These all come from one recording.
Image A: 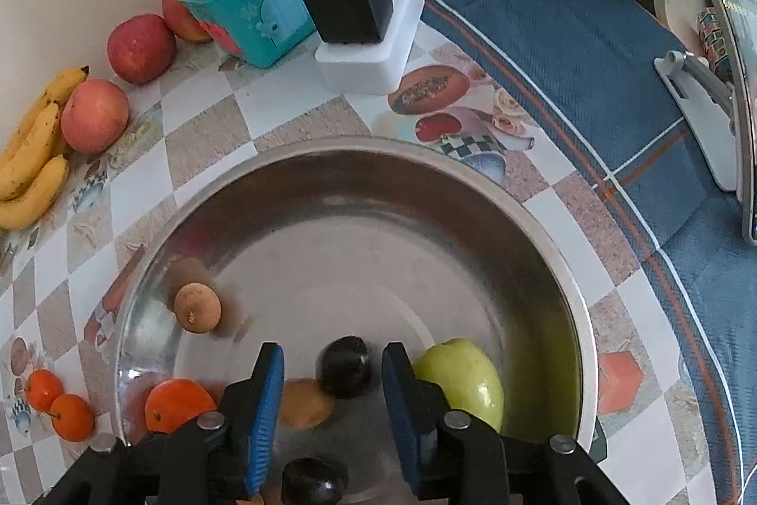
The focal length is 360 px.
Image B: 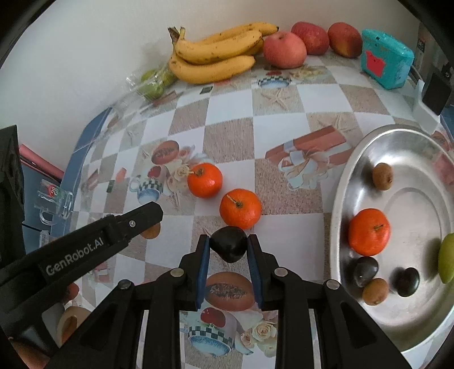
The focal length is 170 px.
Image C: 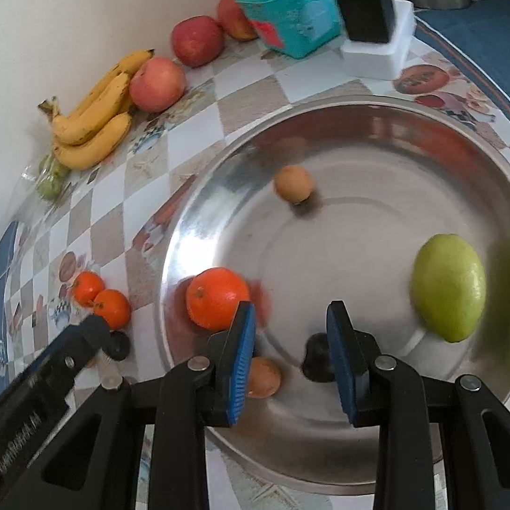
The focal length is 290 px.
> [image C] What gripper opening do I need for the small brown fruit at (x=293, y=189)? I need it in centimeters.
I'd estimate 2.7cm.
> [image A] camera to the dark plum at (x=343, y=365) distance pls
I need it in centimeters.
Roughly 13.4cm.
